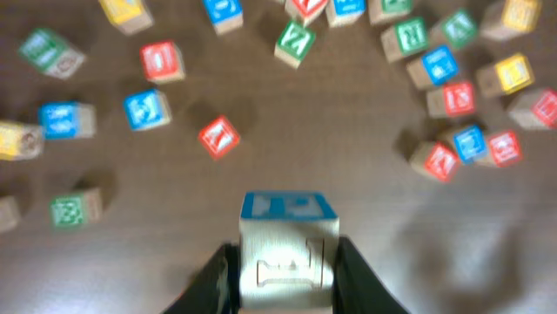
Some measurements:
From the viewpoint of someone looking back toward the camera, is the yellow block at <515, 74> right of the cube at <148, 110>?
no
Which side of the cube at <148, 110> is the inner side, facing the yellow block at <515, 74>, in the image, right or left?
right
